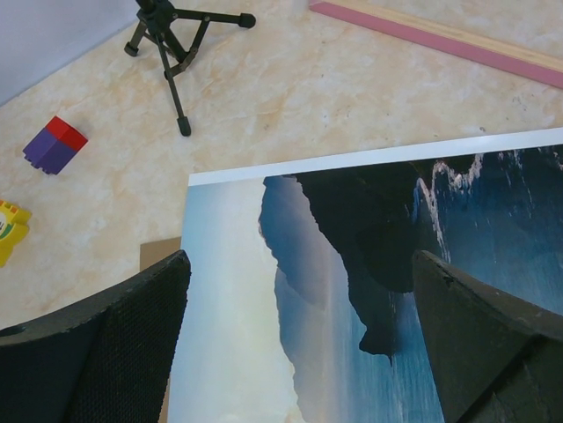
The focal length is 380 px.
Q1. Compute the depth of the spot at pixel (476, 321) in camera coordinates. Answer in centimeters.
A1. 9.3 centimeters

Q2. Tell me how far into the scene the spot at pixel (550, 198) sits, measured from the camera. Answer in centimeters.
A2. 32.1 centimeters

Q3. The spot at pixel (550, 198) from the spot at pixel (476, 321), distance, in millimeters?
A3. 299 millimeters

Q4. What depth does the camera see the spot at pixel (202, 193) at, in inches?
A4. 16.4 inches

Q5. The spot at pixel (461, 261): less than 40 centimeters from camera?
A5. Yes

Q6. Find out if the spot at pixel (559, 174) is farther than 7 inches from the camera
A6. Yes

